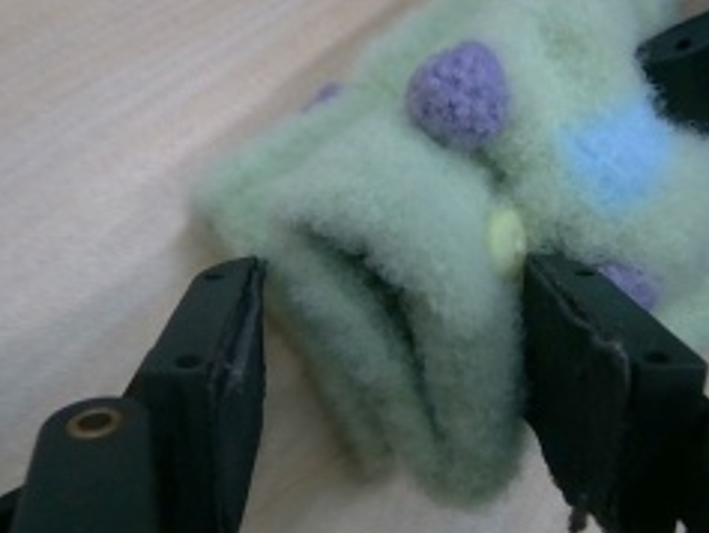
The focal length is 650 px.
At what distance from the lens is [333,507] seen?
109 mm

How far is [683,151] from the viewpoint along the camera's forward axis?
11.9cm

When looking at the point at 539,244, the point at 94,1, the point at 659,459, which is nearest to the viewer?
the point at 659,459

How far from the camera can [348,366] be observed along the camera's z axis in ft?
0.359

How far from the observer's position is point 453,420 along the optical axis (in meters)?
0.091

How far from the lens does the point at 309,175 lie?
9.3 centimetres

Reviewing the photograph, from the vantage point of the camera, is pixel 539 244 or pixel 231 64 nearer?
pixel 539 244

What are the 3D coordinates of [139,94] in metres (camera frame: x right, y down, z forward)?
(-0.041, -0.033, 0.123)

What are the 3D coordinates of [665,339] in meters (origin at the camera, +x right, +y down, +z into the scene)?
(0.033, 0.008, 0.070)

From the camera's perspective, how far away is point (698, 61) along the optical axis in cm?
11.6

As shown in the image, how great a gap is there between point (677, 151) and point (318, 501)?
89 millimetres

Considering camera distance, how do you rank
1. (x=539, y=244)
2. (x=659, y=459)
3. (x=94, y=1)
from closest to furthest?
(x=659, y=459)
(x=539, y=244)
(x=94, y=1)

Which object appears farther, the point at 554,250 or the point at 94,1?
the point at 94,1

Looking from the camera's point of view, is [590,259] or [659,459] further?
[590,259]

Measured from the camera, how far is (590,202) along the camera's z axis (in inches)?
4.20

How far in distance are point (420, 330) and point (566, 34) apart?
2.38 inches

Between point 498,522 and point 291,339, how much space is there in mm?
51

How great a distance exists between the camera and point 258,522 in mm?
104

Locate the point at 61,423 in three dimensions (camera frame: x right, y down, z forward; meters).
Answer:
(-0.030, 0.016, 0.065)

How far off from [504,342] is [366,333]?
2.5 cm

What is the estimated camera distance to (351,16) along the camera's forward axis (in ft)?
0.497

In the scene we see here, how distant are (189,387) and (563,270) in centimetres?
5.1

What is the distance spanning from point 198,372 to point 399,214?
4.3cm
